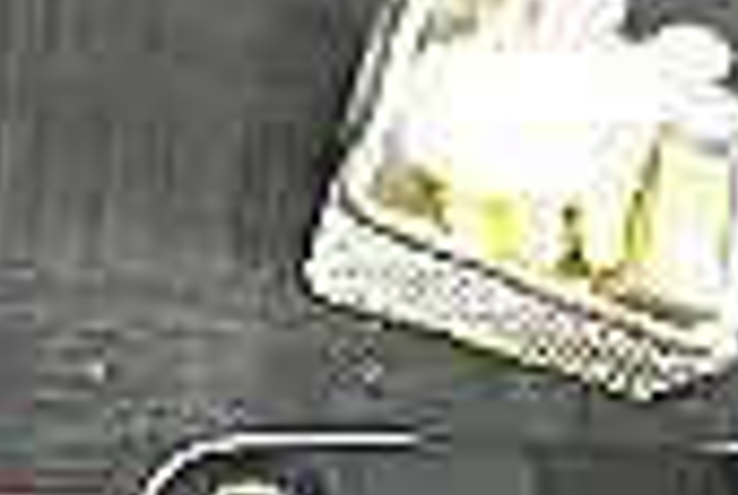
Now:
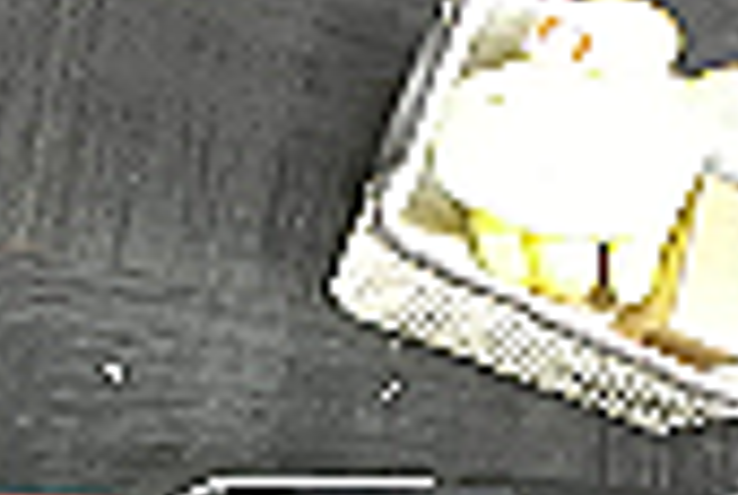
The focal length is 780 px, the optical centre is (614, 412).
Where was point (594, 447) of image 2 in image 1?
[577, 416]
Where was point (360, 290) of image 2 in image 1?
[333, 272]
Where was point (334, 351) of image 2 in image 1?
[313, 337]
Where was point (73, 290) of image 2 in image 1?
[48, 292]
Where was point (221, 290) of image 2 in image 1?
[196, 284]
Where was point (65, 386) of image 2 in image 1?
[48, 386]
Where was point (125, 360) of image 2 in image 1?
[107, 358]
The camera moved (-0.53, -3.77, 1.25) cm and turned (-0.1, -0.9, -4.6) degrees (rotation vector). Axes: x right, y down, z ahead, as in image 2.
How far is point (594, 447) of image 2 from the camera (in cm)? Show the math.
In image 1: (577, 416)
Lens distortion: small
With the camera's turn undone = (577, 416) rotated by (0.1, 0.9, 4.6) degrees = (589, 412)
Shift in y = 412 - 447 = -35 px
Pixels from centre = 412 - 412 = 0 px
Depth = (focal length × move down - pixels from centre × move ahead) / shift = (780 × (-3.77) - 0 × 1.25) / (-35) = (-2940.6 - 0) / (-35) = -2940.6 / (-35) = 84.0 cm
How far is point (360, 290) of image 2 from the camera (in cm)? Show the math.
In image 1: (333, 272)
Lens distortion: small
With the camera's turn undone = (333, 272) rotated by (0.1, 0.9, 4.6) degrees = (359, 250)
Shift in y = 250 - 290 = -40 px
Pixels from centre = 250 - 412 = -162 px
Depth = (focal length × move down - pixels from centre × move ahead) / shift = (780 × (-3.77) - (-162) × 1.25) / (-40) = (-2940.6 - (-202.5)) / (-40) = -2738.1 / (-40) = 68.5 cm
